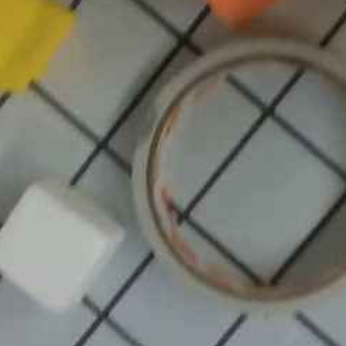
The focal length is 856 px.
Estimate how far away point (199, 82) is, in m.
0.307
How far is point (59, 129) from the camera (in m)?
0.322
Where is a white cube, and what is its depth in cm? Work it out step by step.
Location: (53, 244)
Edge pixels: (23, 289), (86, 198)
Apparent span = √((86 − 23)² + (289 − 198)²) = 111 px
True span ≈ 4.0 cm
Distance from the camera = focal length × true span / apparent span = 856 × 4.0 / 111 = 30.8 cm
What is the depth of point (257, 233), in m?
0.312
